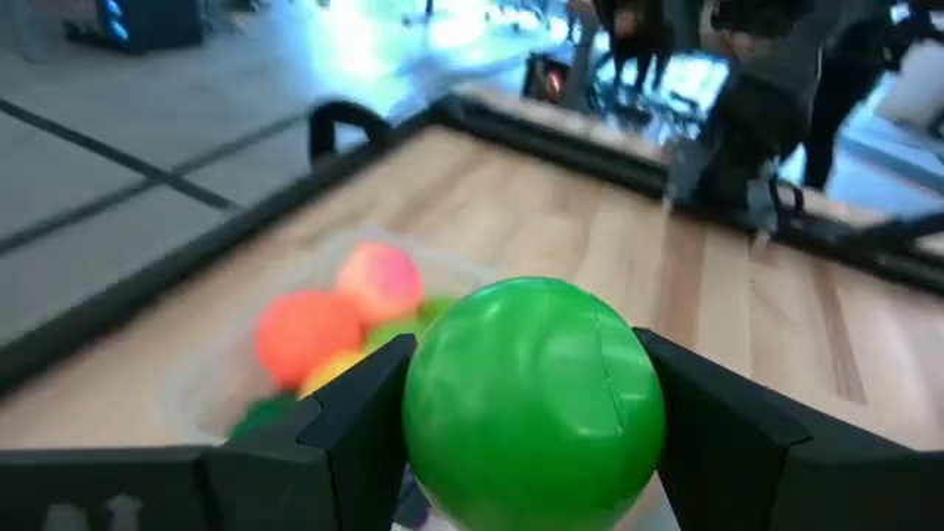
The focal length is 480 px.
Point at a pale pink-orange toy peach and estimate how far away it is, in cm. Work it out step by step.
Position in the image: (378, 279)
Edges: (356, 305), (411, 258)
Size in pixels = √((411 - 356)² + (305 - 258)²) = 72 px
Actual size ≈ 4.3 cm
Depth = focal length · actual size / size in pixels = 480 · 4.3 / 72 = 28.7 cm
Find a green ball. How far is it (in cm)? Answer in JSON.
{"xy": [536, 410], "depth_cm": 7.0}
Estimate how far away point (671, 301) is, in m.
0.419
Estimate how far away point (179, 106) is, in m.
2.400
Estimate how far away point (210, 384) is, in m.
0.287
